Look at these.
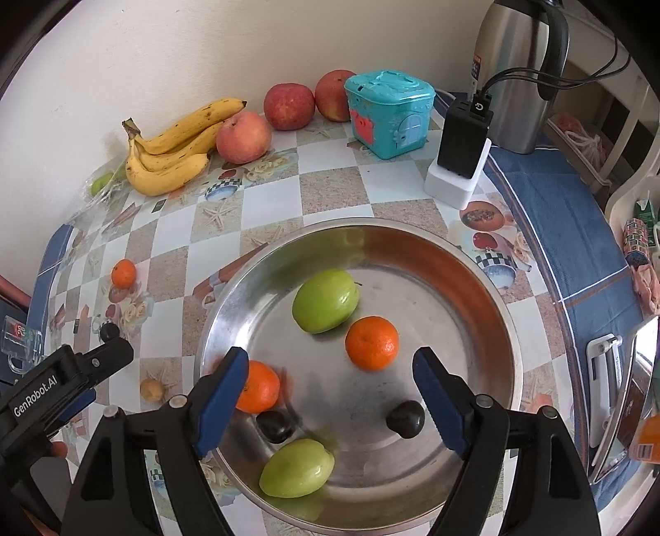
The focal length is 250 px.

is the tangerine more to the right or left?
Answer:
left
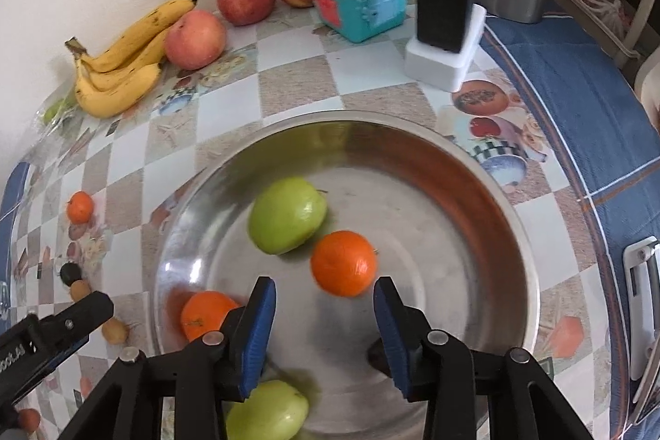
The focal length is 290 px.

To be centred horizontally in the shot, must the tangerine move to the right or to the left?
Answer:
right
